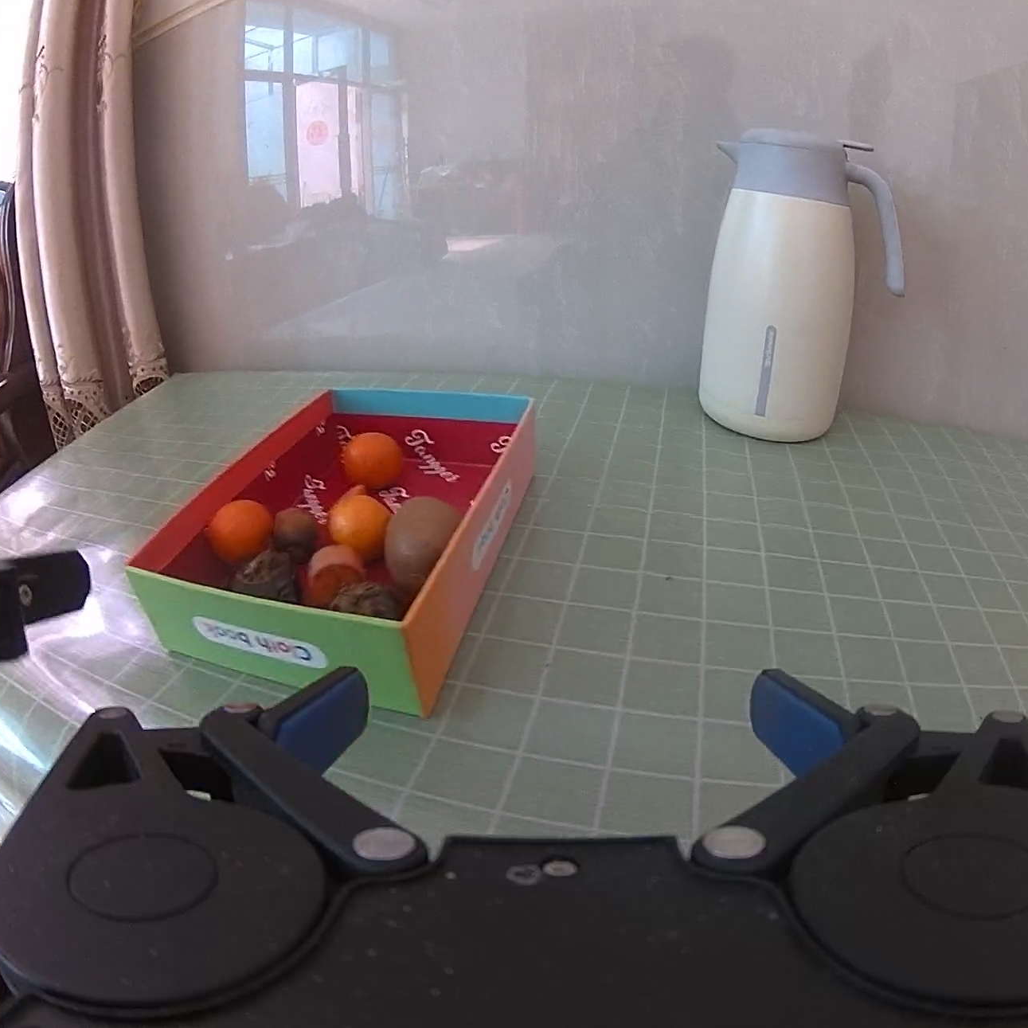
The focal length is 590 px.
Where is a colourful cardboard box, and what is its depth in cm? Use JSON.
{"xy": [272, 634], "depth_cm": 23.4}
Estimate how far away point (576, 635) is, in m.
0.296
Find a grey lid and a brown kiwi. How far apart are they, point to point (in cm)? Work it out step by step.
Grey lid: at (794, 138), depth ≈ 35.2 cm
Brown kiwi: at (420, 541), depth ≈ 29.3 cm
Offset across the image ≈ 39.5 cm
Depth offset = 35.2 − 29.3 = 5.9 cm
Distance = √(offset across the image² + depth offset²) = √(39.5² + 5.9²) = 39.9 cm
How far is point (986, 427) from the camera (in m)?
0.530
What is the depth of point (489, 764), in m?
0.230
